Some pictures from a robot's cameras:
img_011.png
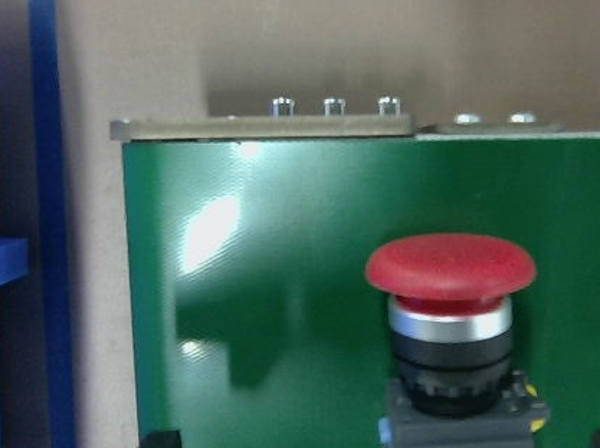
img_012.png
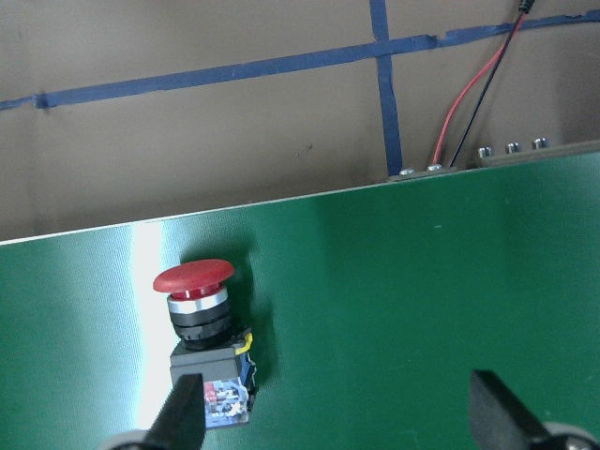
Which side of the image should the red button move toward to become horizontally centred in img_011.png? left
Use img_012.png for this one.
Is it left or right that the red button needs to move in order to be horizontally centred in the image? right
